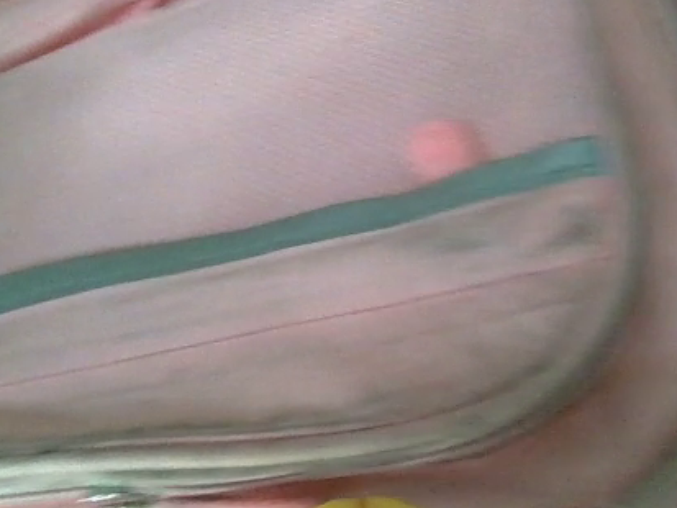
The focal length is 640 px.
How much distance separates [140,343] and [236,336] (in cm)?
2.4

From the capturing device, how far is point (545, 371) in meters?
0.122

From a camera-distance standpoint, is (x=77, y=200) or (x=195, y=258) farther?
(x=77, y=200)

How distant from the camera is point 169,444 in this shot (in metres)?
0.132

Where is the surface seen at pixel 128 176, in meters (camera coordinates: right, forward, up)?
(-0.057, 0.176, 0.021)

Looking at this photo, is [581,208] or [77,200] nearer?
[581,208]

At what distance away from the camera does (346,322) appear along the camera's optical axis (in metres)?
0.134

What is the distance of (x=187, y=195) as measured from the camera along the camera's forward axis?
0.167m

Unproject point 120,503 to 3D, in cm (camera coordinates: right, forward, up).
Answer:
(-4.7, 13.5, -5.4)

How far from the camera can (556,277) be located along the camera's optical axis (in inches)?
4.91

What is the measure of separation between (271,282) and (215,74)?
71 millimetres

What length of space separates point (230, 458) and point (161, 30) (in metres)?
0.132

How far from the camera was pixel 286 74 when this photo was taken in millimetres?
173

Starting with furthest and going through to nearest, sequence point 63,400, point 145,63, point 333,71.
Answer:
point 145,63 → point 333,71 → point 63,400

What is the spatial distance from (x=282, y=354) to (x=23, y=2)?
7.05 inches

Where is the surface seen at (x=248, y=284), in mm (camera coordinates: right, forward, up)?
(-20, 144, -7)

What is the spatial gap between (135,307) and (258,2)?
9.7 cm

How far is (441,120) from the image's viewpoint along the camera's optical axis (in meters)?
0.153

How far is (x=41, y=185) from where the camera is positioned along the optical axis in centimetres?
18.4

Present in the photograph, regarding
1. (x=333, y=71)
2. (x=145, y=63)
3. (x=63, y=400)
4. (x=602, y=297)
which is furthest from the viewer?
(x=145, y=63)

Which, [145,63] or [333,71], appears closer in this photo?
[333,71]

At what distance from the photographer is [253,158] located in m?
0.165

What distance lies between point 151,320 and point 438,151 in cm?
7.7
